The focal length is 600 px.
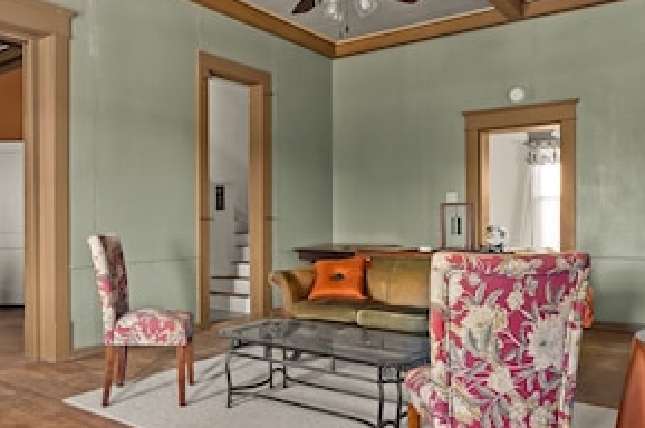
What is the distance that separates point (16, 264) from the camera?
23.7 feet

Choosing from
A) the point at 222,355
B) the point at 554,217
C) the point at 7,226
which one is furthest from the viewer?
the point at 554,217

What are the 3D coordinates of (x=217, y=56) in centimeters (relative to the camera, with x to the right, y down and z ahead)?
(-106, -153, 594)

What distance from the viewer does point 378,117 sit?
7506 millimetres

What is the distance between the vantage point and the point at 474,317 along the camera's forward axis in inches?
78.3

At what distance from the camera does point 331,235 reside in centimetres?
767

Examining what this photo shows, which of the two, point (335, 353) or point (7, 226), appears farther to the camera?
point (7, 226)

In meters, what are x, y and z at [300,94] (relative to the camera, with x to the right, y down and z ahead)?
(-0.30, -1.39, 7.19)

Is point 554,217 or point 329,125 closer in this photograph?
point 329,125

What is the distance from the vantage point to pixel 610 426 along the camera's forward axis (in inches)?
129

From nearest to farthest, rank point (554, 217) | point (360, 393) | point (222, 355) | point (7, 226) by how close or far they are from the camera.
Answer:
point (360, 393) < point (222, 355) < point (7, 226) < point (554, 217)

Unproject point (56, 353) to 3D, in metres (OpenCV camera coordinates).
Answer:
(-2.01, 1.05, 4.30)

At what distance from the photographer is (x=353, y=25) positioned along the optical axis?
7.08 metres

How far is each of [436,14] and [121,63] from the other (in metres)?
3.50

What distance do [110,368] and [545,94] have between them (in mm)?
5127

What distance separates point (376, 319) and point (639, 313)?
309 cm

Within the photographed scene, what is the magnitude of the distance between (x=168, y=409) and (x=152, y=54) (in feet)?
10.5

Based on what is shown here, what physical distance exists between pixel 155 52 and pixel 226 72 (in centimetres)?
102

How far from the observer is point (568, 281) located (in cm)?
202

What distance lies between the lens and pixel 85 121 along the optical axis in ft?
15.2

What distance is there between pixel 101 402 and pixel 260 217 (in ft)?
11.2

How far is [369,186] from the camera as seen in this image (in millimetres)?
7547

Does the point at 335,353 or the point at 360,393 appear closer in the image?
the point at 335,353
